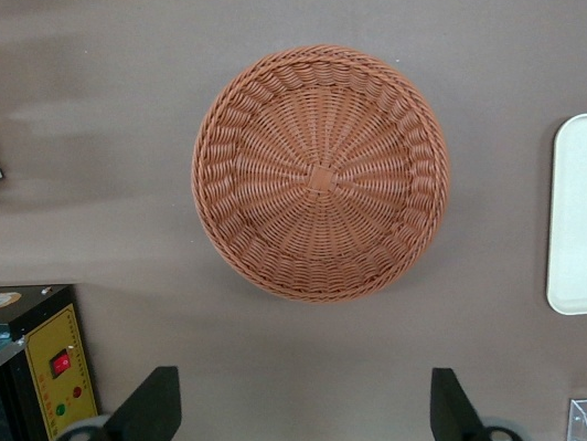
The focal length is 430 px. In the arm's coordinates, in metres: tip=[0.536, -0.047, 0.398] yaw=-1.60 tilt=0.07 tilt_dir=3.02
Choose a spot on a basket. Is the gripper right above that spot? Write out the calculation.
Basket: pixel (319, 174)
Going straight down, the gripper lands at: (330, 206)
Error right in the image ~ -0.013 m
Error up in the image ~ 0.040 m
Image right, in the arm's axes = (cos(yaw), sin(yaw)) = (cos(-1.60), sin(-1.60)) = (-0.029, -1.000)
Image up, in the arm's axes = (-sin(yaw), cos(yaw)) = (1.000, -0.029)
Move = error right * image right + error up * image up = -0.013 * (-0.029, -1.000) + 0.040 * (1.000, -0.029) = (0.040, 0.012) m
Target = tip + move = (0.536, -0.047) + (0.040, 0.012) = (0.576, -0.035) m
Distance to move = sqrt(0.040**2 + 0.012**2) = 0.042 m
Lined up (within 0.02 m)? 0.042 >= 0.02, so no
